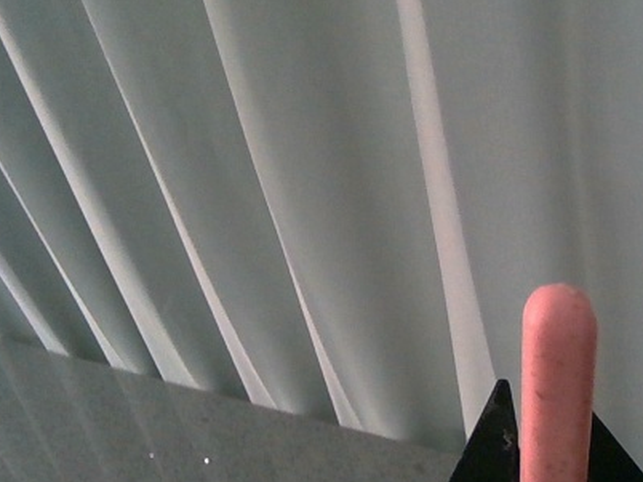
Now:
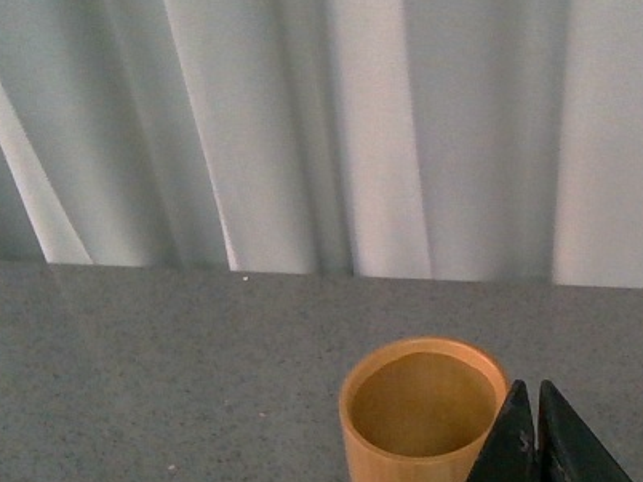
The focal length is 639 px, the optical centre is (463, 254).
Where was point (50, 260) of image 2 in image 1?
hidden
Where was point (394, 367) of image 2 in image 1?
out of view
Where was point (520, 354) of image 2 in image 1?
out of view
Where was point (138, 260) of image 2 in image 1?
hidden
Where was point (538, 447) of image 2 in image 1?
on the gripper
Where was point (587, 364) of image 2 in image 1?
out of view
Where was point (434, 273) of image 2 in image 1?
out of view
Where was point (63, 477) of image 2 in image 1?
out of view
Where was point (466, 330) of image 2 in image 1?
out of view
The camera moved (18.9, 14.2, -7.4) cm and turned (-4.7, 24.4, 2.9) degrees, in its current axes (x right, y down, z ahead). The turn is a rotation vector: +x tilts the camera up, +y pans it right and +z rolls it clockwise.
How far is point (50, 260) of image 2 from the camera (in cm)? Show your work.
Match in image 1: hidden, so can't triangulate
Estimated depth ≈ 64.2 cm
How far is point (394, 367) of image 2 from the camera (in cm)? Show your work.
Match in image 1: out of view, so can't triangulate
Estimated depth ≈ 32.7 cm
